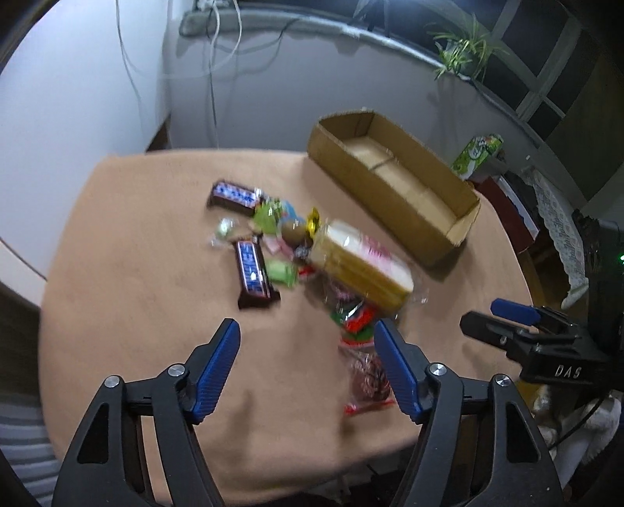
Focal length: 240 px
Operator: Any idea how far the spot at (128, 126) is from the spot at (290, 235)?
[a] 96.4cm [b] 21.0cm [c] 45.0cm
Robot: c
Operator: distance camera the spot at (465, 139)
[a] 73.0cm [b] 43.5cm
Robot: a
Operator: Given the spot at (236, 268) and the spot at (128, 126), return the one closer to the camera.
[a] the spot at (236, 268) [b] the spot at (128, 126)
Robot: a
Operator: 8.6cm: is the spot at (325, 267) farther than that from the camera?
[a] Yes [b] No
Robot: a
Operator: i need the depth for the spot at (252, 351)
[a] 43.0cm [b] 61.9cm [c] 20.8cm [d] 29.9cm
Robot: c
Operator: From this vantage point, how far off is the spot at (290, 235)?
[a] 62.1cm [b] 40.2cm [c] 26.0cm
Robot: c
